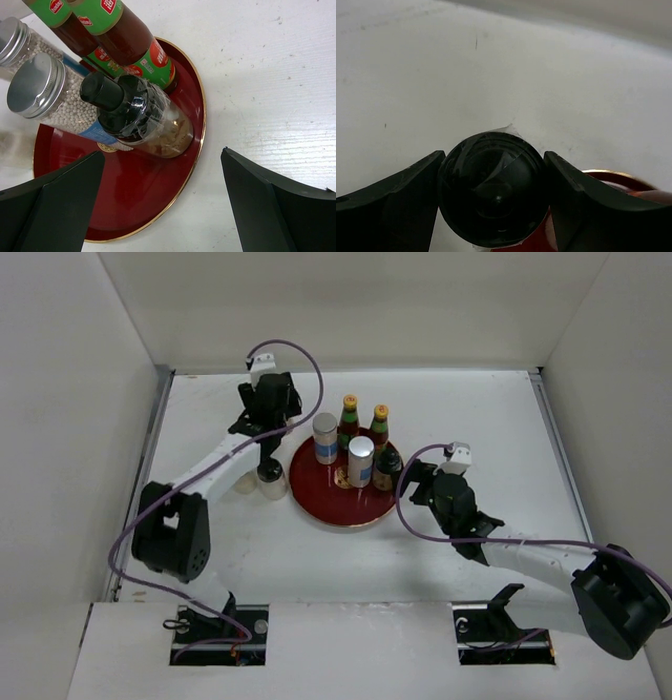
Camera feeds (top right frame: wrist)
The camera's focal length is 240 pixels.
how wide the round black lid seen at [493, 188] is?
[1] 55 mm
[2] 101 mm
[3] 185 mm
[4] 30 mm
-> [1]
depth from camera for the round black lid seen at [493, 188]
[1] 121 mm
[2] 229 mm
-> [1]
